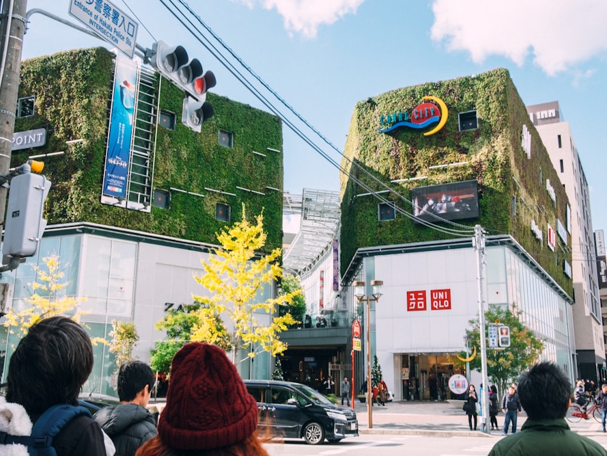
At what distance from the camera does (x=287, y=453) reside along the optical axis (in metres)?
14.8

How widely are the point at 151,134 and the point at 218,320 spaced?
43.7ft

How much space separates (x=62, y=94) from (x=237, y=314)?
17805mm

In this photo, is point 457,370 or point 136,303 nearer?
point 136,303

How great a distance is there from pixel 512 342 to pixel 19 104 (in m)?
30.9

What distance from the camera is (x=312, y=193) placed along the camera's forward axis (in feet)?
170

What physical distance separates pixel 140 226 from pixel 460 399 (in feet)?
70.9

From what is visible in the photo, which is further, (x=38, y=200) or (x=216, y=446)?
(x=38, y=200)

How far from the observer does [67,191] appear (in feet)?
108

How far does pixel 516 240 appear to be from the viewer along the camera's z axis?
40.5 m

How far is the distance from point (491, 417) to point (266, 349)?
9.92 meters

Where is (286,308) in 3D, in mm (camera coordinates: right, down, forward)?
(-1895, 8988, 67051)

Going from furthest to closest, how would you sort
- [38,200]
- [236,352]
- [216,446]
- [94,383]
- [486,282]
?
[486,282] > [94,383] > [236,352] > [38,200] > [216,446]

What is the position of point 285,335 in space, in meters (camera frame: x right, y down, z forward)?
(-1.50, 8.78, 49.23)

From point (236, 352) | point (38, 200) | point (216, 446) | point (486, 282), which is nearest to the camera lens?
point (216, 446)

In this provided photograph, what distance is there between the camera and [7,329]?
103ft

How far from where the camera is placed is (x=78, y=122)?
3366cm

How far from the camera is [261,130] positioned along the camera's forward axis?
1627 inches

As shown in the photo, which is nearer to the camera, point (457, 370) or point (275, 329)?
point (275, 329)

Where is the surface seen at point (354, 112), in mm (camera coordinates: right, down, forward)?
(4078, -9299, 48334)

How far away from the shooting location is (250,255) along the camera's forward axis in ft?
91.6

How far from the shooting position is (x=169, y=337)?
109ft

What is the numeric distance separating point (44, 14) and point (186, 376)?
642 cm
